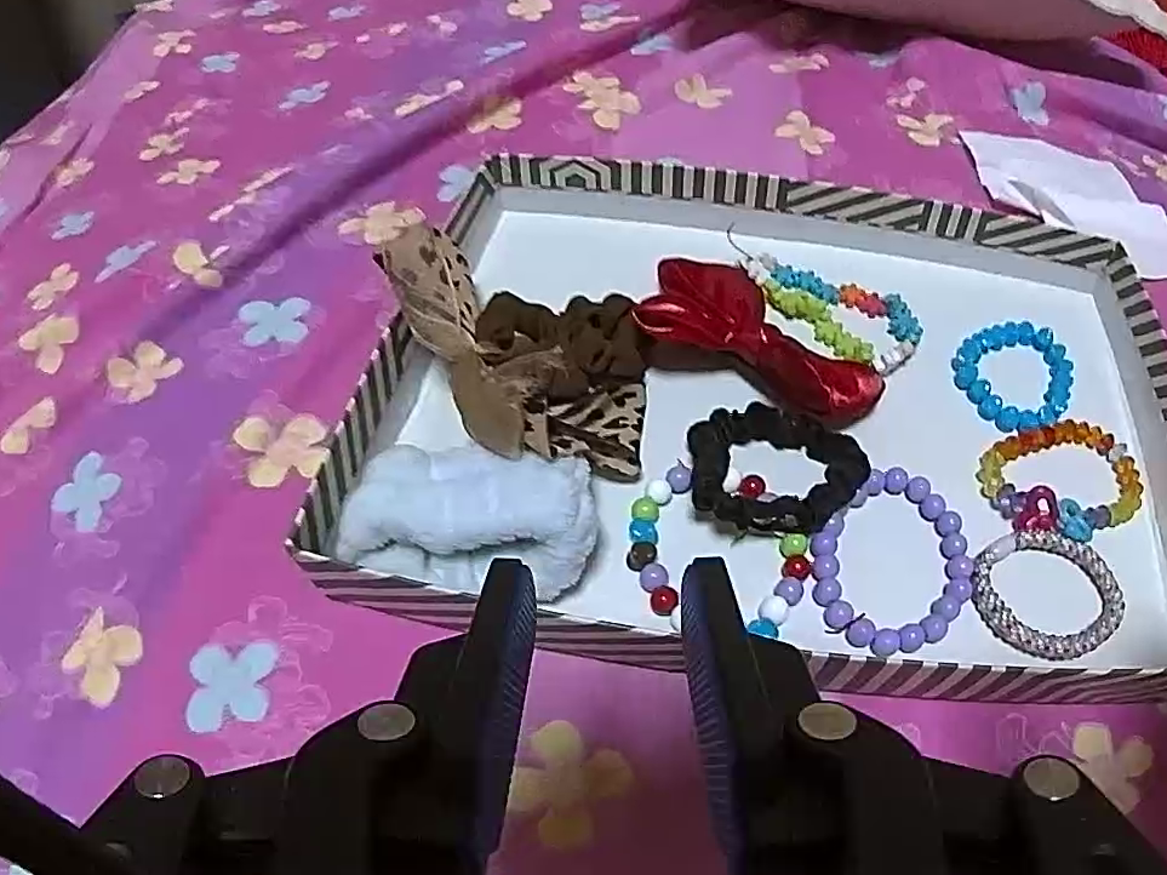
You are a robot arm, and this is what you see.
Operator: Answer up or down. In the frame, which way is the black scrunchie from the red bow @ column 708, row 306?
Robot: down
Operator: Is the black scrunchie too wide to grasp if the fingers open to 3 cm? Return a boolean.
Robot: true
